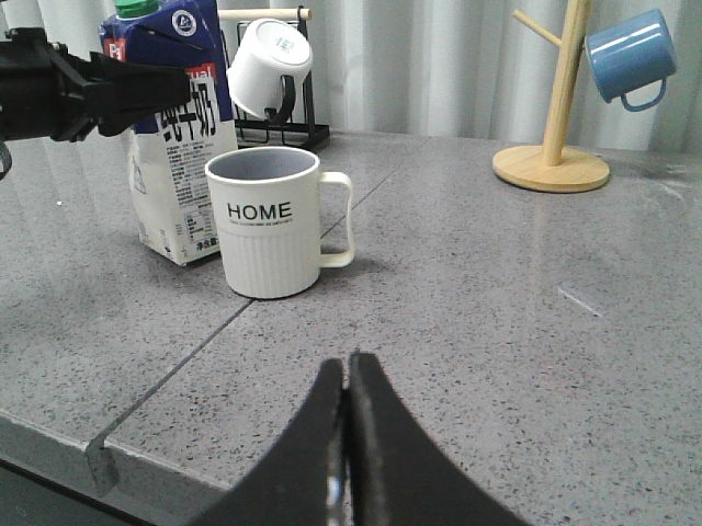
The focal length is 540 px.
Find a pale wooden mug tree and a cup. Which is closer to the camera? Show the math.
Pale wooden mug tree: at (550, 167), depth ≈ 61.3 cm
Cup: at (264, 186), depth ≈ 35.9 cm
Depths: 35.9 < 61.3
Closer to the camera: cup
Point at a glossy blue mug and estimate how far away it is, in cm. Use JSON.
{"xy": [632, 54], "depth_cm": 51.1}
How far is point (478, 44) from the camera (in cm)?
74.8
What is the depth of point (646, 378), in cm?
31.9
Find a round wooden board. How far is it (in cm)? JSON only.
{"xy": [581, 172], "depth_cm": 59.5}
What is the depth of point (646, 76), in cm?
52.2
